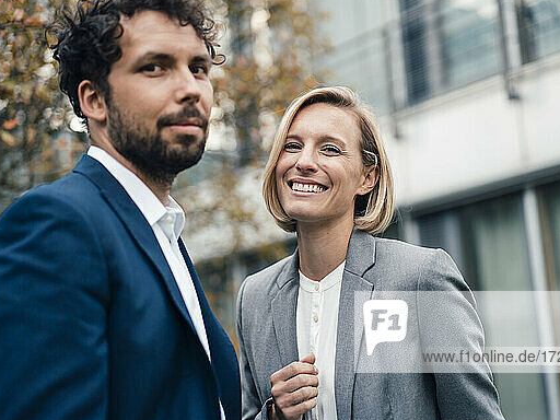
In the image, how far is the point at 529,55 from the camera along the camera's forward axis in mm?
8680

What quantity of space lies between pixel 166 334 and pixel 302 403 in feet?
2.67

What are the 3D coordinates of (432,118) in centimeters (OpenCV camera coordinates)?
(156, -94, 958)

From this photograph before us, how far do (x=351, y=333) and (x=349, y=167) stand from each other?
0.57 m

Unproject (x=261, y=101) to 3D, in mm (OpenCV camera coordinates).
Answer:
(-174, -1049, 9020)

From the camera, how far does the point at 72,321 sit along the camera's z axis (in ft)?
6.06

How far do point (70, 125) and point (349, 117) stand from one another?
3648 millimetres

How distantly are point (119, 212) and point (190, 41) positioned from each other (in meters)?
0.45

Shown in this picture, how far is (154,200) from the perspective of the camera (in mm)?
2253

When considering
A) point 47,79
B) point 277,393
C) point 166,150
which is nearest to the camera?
point 166,150

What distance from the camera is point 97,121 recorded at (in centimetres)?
224

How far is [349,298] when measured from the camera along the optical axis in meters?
3.06

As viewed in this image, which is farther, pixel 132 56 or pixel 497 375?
pixel 497 375

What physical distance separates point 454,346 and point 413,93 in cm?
746

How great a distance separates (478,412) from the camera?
2.82m

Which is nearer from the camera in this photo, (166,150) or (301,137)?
(166,150)

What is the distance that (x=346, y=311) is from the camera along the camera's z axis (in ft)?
9.99

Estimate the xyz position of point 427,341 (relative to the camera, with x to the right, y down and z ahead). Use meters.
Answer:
(0.46, 0.41, 2.91)

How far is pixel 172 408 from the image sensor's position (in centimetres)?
205

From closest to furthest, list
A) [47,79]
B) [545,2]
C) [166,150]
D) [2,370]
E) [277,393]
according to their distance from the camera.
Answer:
[2,370]
[166,150]
[277,393]
[47,79]
[545,2]

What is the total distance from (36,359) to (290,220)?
171cm

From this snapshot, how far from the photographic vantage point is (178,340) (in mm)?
2077

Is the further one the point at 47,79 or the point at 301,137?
the point at 47,79
